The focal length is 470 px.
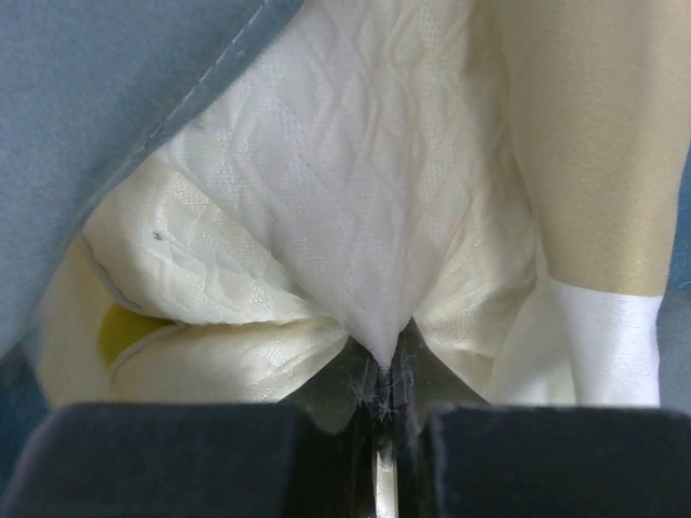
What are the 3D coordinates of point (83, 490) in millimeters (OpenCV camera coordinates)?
(-17, 15, 32)

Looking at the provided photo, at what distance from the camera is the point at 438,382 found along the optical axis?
0.087m

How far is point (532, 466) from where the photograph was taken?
0.098 feet

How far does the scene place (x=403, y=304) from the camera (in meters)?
0.122

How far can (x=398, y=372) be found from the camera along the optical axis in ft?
0.308

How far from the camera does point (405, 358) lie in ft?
0.332

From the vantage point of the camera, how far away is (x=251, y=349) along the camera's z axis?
146 mm

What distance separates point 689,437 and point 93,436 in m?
0.042

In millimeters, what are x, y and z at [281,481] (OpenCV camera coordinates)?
(-4, 15, 31)

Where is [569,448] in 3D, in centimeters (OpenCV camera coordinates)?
(1.5, 1.3, 3.0)

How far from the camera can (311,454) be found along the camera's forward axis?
0.038 meters

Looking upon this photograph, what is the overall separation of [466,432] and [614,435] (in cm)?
1.0

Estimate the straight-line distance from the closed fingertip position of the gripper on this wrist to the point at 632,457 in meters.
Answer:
0.119

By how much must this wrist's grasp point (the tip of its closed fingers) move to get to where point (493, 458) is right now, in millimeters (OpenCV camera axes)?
(-4, -7, -118)

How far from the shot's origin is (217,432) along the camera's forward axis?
0.110 feet

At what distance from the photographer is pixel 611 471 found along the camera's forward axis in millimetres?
29

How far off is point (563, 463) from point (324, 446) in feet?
0.070
